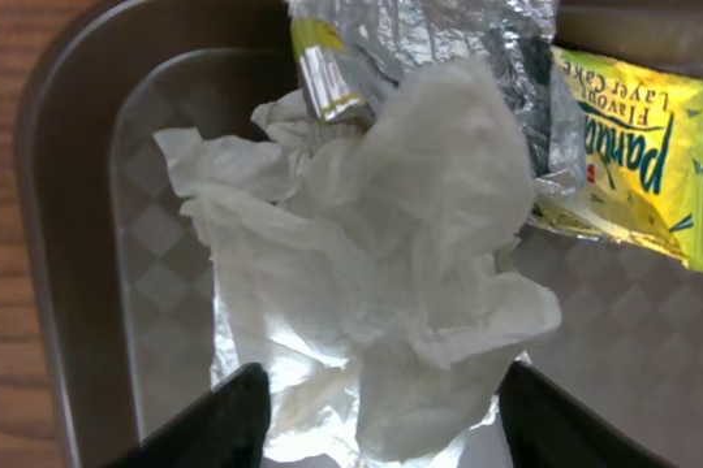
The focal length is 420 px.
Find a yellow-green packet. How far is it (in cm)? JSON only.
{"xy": [654, 202], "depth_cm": 11.7}
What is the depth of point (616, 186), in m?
0.116
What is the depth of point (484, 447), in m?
0.149
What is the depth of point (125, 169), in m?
0.120
